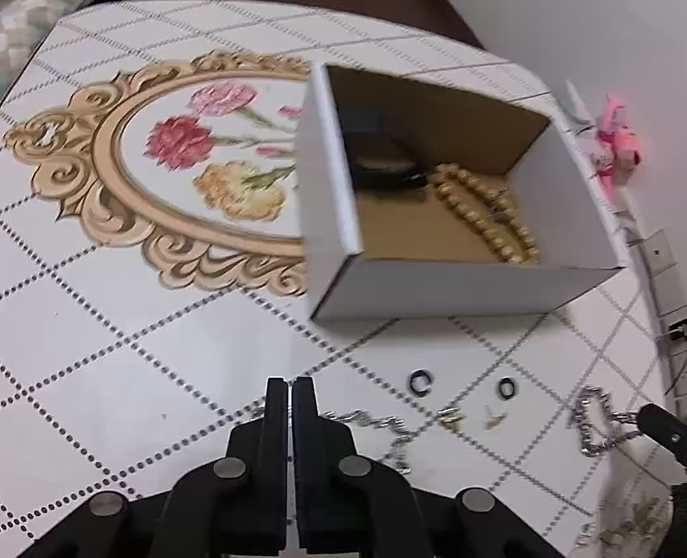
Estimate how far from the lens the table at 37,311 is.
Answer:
16 cm, roughly.
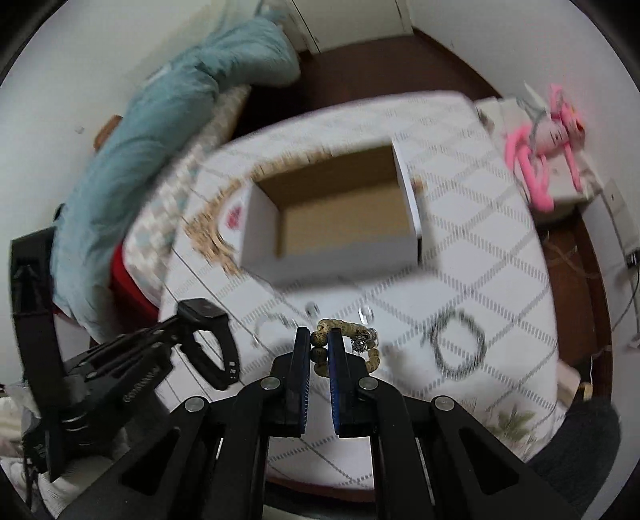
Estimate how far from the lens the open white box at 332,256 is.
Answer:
23 cm, roughly.
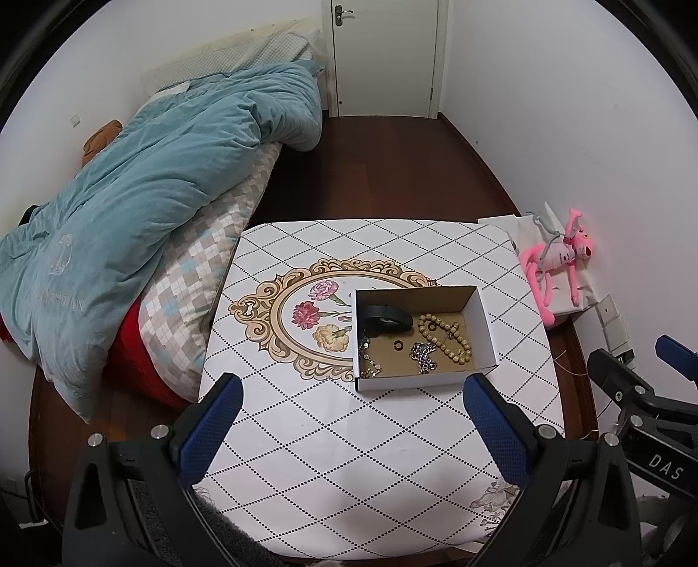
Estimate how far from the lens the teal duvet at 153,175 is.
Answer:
36 cm, roughly.
